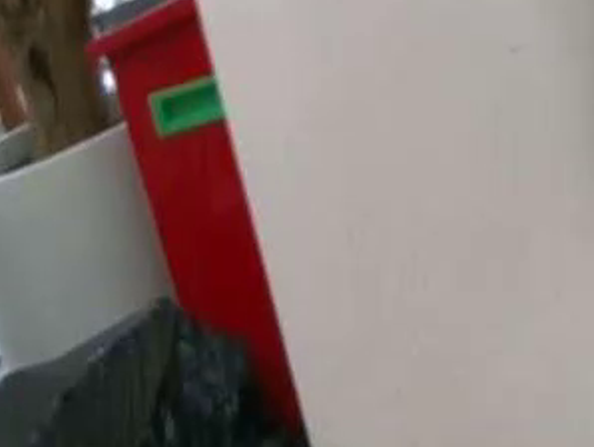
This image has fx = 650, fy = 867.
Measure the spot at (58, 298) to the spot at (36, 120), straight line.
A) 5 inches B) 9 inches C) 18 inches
B
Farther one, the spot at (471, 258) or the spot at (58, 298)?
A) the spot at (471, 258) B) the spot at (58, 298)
B
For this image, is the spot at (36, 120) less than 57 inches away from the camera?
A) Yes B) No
A
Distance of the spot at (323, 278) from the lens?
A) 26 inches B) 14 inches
A
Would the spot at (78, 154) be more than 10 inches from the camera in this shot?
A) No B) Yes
B
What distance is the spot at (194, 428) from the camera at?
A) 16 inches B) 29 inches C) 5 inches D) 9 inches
B
